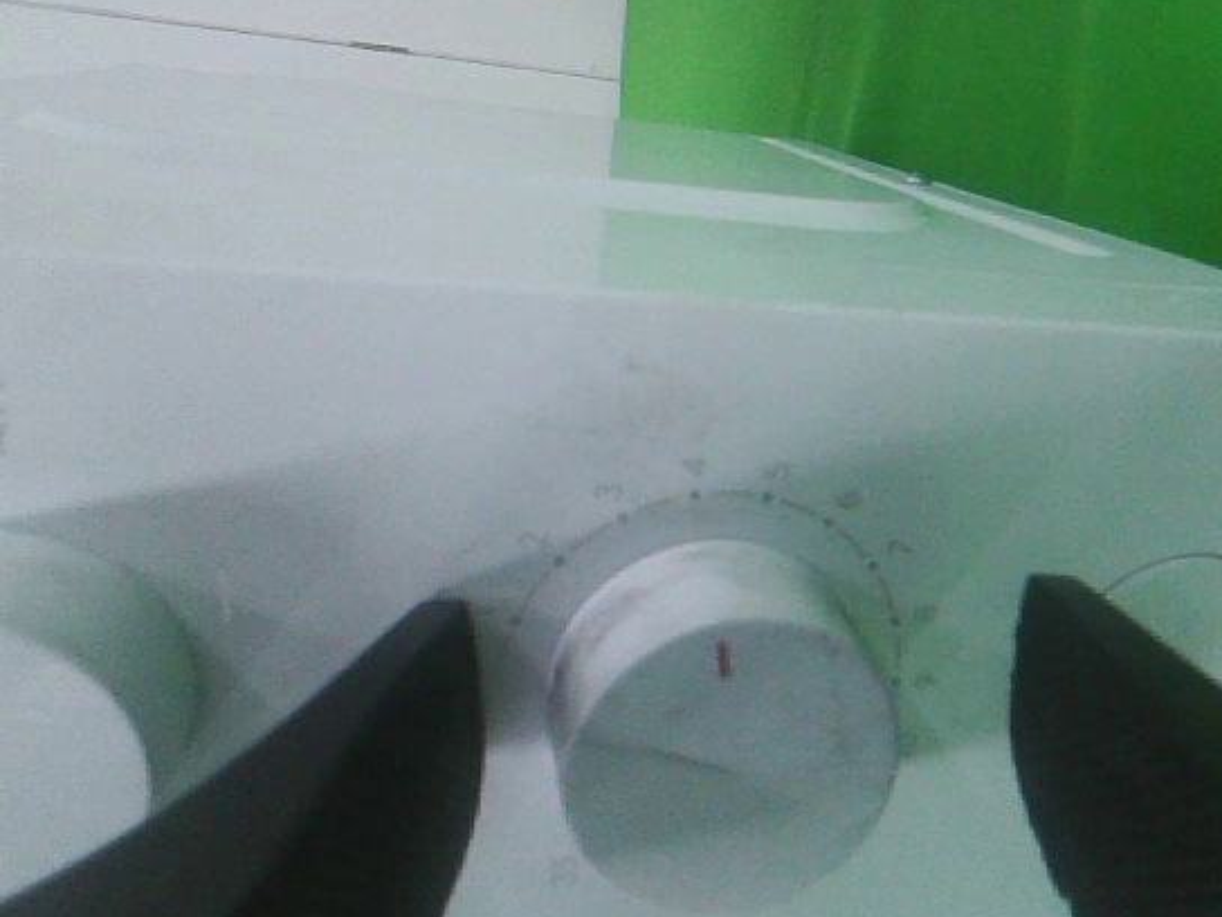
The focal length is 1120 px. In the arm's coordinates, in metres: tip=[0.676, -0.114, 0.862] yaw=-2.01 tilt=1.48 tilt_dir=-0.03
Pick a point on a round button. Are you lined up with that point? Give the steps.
Round button: pixel (1214, 625)
Spot straight below the gripper: (722, 671)
Offset right in the image ≈ -0.003 m
Offset up in the image ≈ 0.018 m
Image right, in the arm's axes = (cos(yaw), sin(yaw)) = (cos(-2.01), sin(-2.01)) = (-0.425, -0.905)
Image up, in the arm's axes = (-sin(yaw), cos(yaw)) = (0.905, -0.425)
Move = offset right · image right + offset up · image up = -0.003 · (-0.425, -0.905) + 0.018 · (0.905, -0.425) = (0.018, -0.005) m
Goal = tip + move = (0.676, -0.114) + (0.018, -0.005) = (0.694, -0.119) m
Length of the move = √(0.018² + (-0.005)²) = 0.019 m
Lined up (within 0.02 m)? 0.019 < 0.02, so yes
